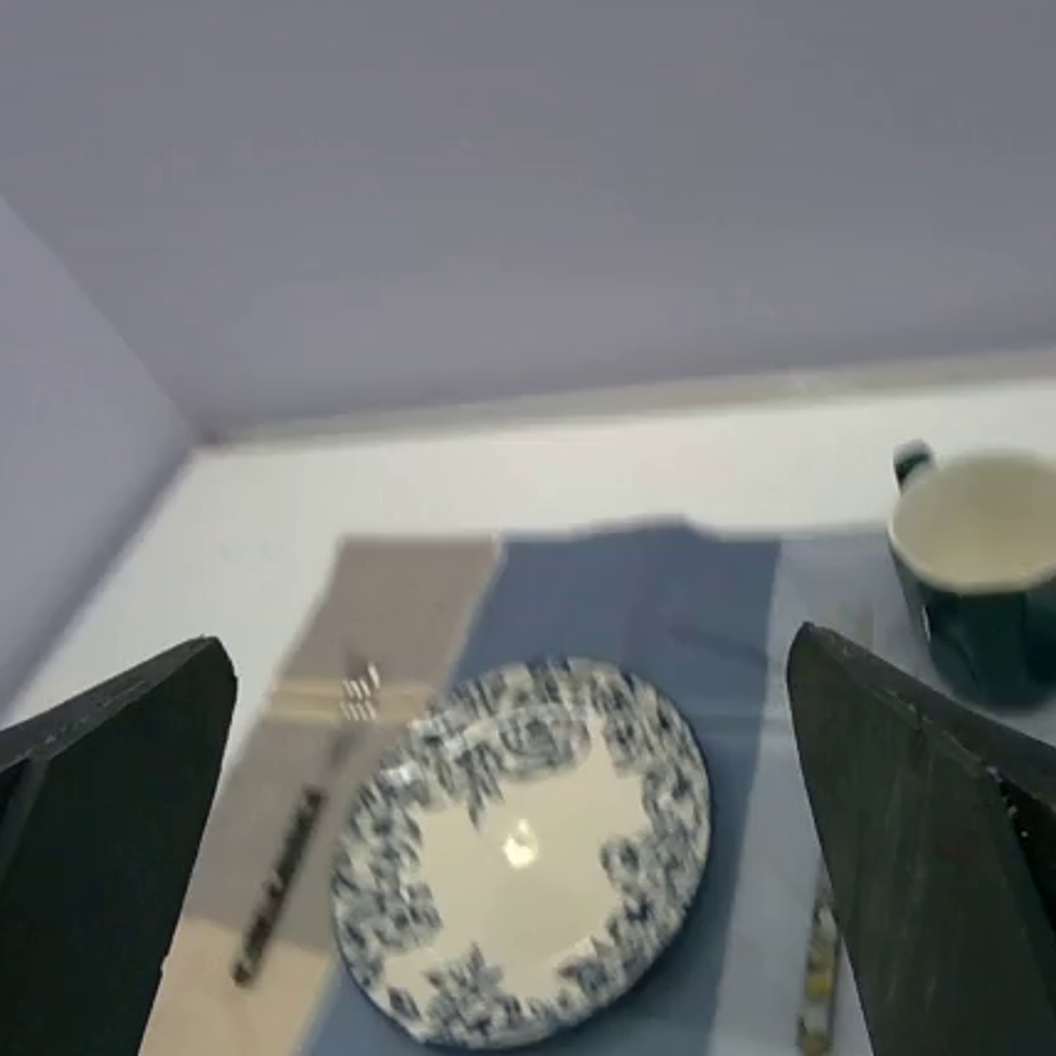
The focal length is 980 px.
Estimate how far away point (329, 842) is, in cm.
57.0
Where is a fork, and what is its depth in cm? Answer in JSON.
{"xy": [358, 689], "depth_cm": 65.0}
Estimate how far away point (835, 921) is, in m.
0.428
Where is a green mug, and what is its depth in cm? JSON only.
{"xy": [995, 534], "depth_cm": 42.8}
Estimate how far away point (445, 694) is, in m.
0.617
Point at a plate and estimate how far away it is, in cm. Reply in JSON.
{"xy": [524, 845], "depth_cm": 51.8}
